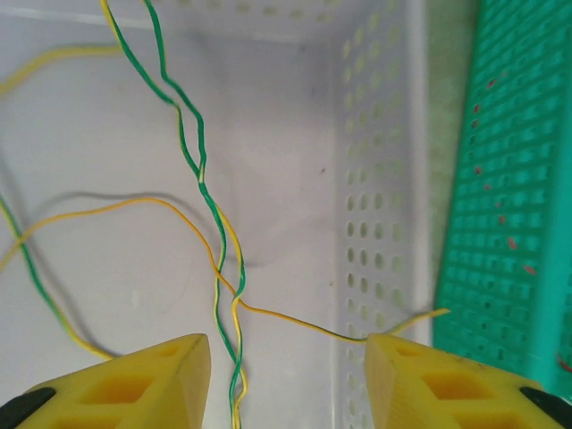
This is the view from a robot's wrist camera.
**Question:** Horizontal alignment with the teal basket located at (505, 281) requires moving which way, left or right?
**Answer:** right

**Question:** Would the gripper still be short of the teal basket located at (505, 281) after advancing 80 millimetres in the direction it points?
**Answer:** nope

